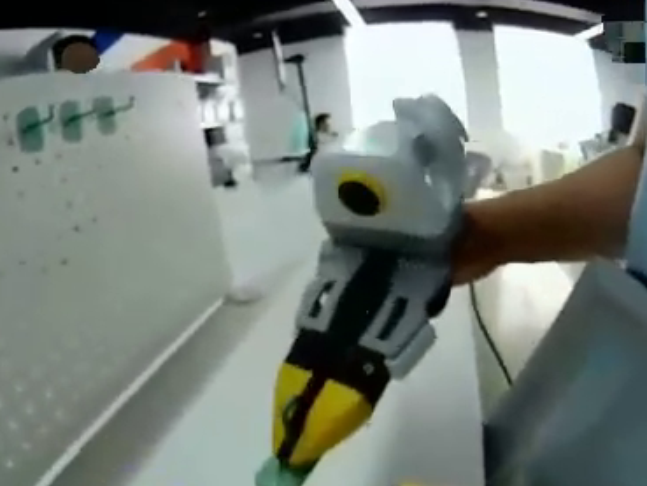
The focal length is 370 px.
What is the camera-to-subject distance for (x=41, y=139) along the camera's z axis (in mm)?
267

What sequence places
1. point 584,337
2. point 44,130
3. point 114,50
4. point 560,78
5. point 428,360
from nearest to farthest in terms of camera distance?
point 584,337 → point 44,130 → point 428,360 → point 114,50 → point 560,78

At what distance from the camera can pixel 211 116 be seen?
4208 millimetres

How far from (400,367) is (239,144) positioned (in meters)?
4.883

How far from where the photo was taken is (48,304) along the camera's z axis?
10.73 inches

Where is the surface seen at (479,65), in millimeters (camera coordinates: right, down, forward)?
(2303, -2706, 4736)

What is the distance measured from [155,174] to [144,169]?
1.9 centimetres

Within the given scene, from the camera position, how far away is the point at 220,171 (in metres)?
3.943

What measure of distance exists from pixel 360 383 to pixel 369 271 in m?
0.066

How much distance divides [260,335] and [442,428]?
0.269m

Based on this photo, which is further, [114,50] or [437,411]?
[114,50]

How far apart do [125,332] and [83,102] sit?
0.863 ft

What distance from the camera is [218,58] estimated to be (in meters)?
4.376

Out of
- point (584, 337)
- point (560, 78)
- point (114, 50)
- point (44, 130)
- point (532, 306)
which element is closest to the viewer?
point (584, 337)

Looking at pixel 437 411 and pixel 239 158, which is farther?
pixel 239 158

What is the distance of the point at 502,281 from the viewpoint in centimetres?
264.0

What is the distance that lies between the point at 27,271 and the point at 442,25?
5820 mm

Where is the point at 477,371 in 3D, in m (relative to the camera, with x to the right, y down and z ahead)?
(0.172, 0.132, 0.366)

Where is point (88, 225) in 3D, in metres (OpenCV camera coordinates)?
(-0.237, -0.028, 0.328)

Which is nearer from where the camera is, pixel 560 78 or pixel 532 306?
pixel 532 306

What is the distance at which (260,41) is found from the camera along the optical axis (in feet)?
15.979

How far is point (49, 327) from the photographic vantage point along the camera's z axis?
0.272 m

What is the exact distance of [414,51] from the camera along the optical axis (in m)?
4.842
